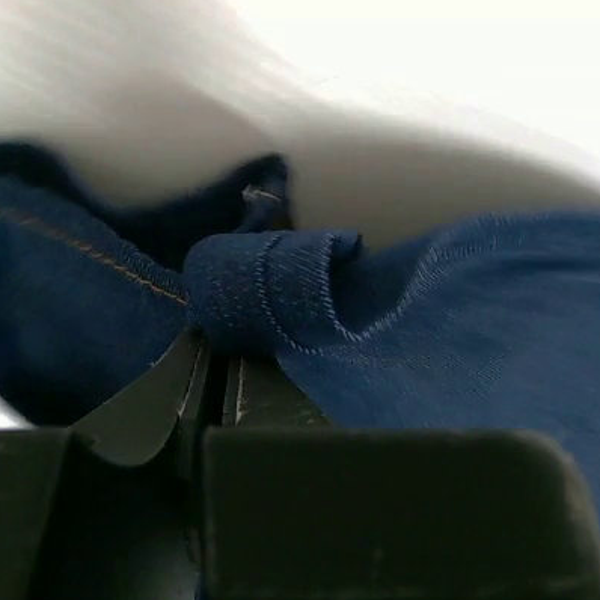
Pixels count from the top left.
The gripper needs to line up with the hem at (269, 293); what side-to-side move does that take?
10 mm right
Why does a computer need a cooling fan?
A fan moves hot air away from parts like the processor so they don't overheat.
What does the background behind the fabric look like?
A plain, pale whitish surface
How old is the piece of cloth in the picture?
Can't tell from the photo
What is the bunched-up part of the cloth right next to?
It is right next to the tips of the dark gripper.
